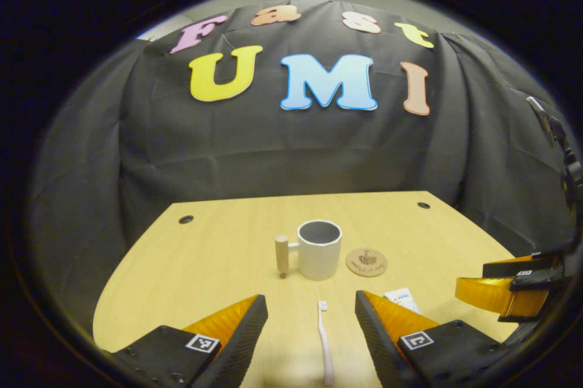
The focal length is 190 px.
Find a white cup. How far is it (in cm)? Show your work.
Position in the image: (319, 232)
Endpoints: (275, 244), (339, 252)
Apparent size = sqrt((339 - 275)^2 + (252 - 244)^2) = 64 px
Actual size: about 11.4 cm
Depth = focal length * actual size / apparent size = 190 * 11.4 / 64 = 33.8 cm
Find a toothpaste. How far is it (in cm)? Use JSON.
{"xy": [399, 295], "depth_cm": 27.4}
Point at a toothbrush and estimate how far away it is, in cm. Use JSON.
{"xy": [321, 302], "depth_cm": 29.3}
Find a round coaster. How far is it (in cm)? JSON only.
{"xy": [365, 260], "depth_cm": 38.5}
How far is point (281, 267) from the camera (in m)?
0.336
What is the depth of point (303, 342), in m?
0.220
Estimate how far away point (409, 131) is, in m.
0.701
